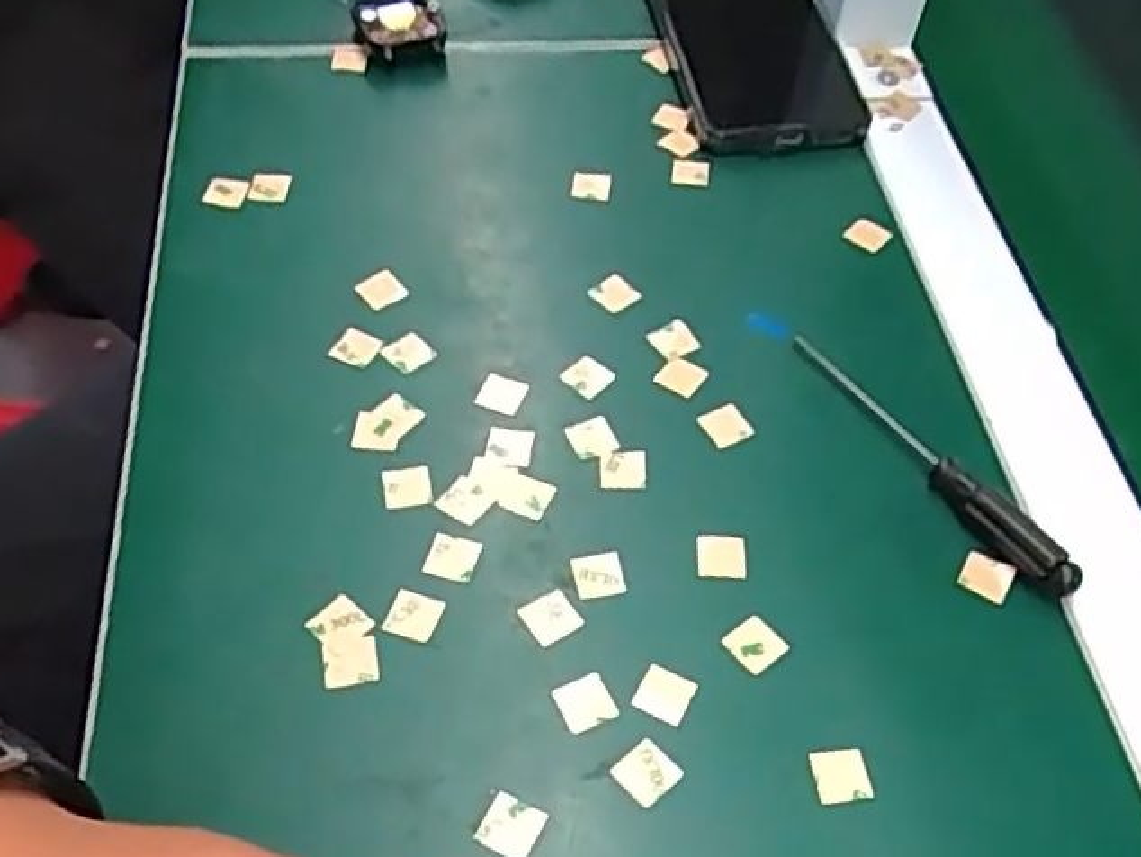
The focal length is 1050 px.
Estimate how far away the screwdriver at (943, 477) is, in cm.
36.3
